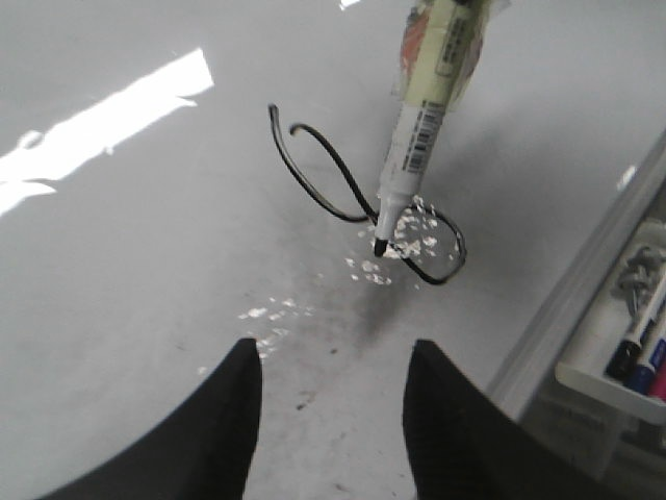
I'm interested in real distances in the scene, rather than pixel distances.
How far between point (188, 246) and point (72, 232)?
0.040 m

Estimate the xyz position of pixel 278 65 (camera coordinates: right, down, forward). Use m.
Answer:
(-0.027, -0.079, 0.247)

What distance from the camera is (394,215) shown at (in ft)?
0.617

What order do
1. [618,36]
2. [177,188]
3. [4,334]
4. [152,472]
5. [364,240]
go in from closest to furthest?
[152,472] → [4,334] → [177,188] → [364,240] → [618,36]

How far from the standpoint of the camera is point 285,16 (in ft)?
0.855

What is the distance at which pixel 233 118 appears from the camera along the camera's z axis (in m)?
0.227

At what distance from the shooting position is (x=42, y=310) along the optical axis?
0.564 ft

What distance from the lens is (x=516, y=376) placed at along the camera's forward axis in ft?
0.800

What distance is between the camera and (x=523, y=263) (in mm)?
275

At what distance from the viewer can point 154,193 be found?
20.1 cm

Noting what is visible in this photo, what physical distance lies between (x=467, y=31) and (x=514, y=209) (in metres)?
0.145

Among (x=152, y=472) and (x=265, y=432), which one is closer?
(x=152, y=472)

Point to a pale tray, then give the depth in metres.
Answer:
[624,355], 0.427 metres

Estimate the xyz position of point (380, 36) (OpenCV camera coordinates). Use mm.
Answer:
(26, -106, 283)

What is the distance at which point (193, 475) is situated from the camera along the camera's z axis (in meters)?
0.065

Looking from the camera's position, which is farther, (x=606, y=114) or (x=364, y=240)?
(x=606, y=114)

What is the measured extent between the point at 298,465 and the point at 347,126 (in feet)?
0.494
